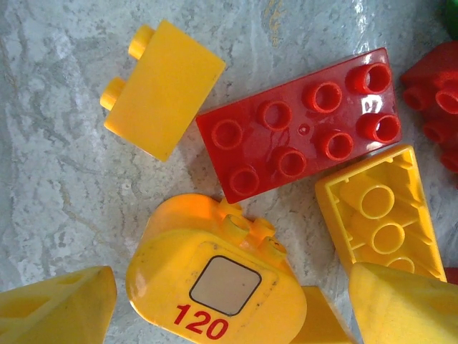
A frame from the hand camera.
**To stop the red eight-stud brick @ (304, 122) from being pushed sideways into the yellow brick @ (164, 86), which side of the red eight-stud brick @ (304, 122) should a stopper go on, right or left, as the camera sees it?**
left

**If the red eight-stud brick @ (304, 122) and the yellow brick @ (164, 86) were swept leftward together in the camera's view, which of the red eight-stud brick @ (304, 122) or the yellow brick @ (164, 86) would be at the back, liable to be bumped from behind?**
the red eight-stud brick

